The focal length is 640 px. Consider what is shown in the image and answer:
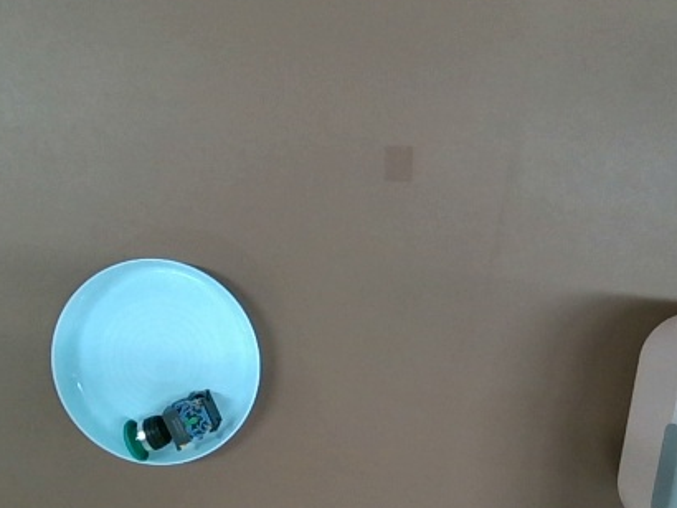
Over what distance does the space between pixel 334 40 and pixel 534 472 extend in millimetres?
415

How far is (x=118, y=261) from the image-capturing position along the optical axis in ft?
1.866

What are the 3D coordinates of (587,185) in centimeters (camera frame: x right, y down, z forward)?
(20.9, -5.7, 54.2)

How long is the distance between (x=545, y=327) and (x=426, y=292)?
0.353ft

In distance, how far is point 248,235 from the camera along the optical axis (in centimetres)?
56.0

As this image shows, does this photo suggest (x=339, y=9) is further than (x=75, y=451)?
No

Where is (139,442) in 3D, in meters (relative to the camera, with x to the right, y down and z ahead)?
(-0.174, 0.166, 0.550)

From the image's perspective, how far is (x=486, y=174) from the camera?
0.546 m

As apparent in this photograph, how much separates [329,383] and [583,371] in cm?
22.3

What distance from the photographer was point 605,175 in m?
0.541

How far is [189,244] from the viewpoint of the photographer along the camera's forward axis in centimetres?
56.4

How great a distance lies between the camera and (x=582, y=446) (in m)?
0.557

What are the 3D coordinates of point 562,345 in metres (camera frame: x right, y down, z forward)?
(0.195, 0.080, 0.552)

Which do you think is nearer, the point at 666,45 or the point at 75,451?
the point at 666,45

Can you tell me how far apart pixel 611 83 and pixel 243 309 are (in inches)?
14.28

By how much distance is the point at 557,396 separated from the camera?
555 mm

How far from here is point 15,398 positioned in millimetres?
581

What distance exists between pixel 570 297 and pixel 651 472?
162 millimetres

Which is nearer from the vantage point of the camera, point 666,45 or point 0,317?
point 666,45

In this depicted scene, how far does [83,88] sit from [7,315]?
21.5cm

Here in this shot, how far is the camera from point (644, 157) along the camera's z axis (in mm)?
538
